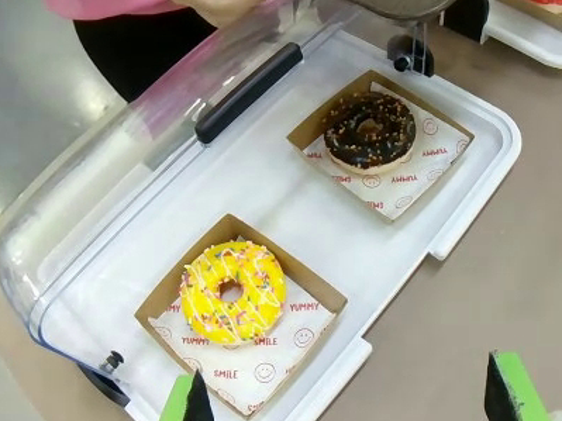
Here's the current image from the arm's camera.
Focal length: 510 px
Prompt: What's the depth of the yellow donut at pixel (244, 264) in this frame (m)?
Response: 0.435

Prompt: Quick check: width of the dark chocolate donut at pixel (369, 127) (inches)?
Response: 3.5

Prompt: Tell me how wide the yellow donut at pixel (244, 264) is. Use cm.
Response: 9.0

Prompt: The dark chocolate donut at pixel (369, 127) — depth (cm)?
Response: 50.5

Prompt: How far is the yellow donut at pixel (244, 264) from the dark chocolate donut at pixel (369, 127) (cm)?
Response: 18.6

